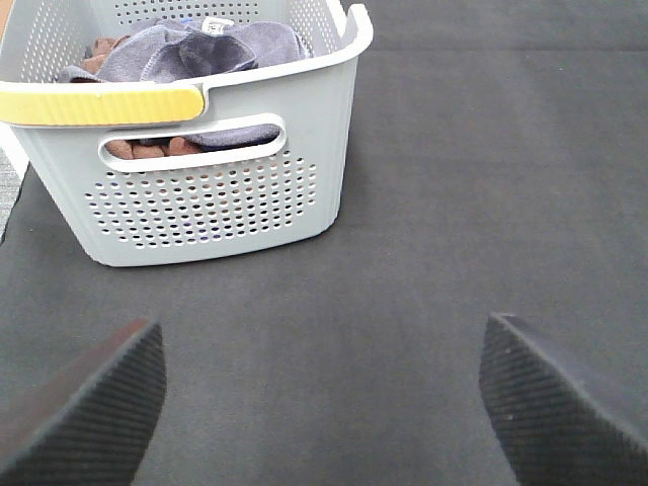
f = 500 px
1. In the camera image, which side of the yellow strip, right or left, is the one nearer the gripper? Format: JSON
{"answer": "right"}
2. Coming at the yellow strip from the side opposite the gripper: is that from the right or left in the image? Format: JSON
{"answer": "left"}
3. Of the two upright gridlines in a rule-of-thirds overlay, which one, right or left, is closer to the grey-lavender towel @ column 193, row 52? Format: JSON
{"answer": "left"}
